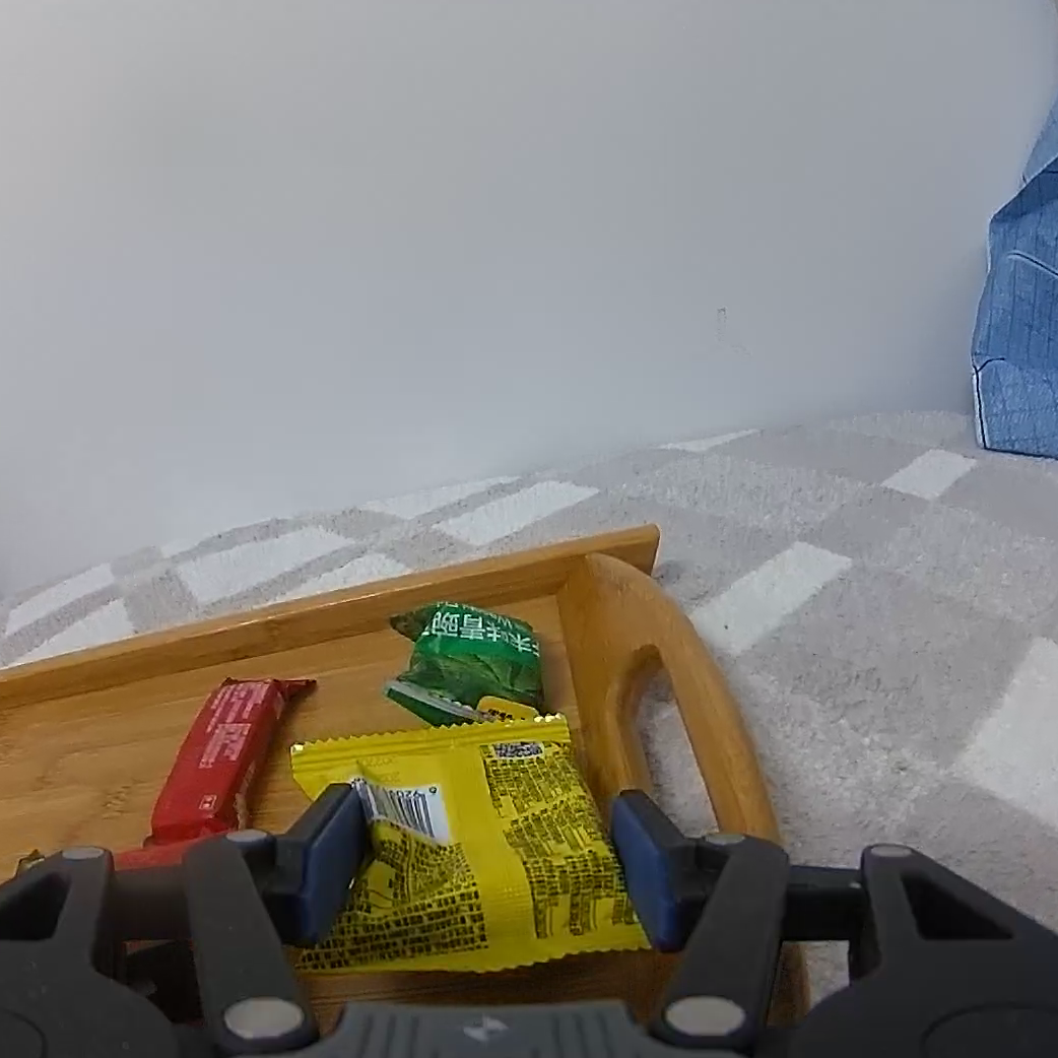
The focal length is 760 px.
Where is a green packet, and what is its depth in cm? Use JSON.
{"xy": [471, 657], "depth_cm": 22.1}
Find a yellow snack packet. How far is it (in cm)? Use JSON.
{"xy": [485, 836], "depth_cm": 13.3}
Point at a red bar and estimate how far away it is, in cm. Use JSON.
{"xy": [226, 758], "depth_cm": 22.3}
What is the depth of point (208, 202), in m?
0.424
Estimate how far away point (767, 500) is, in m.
0.360
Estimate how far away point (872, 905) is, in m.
0.072
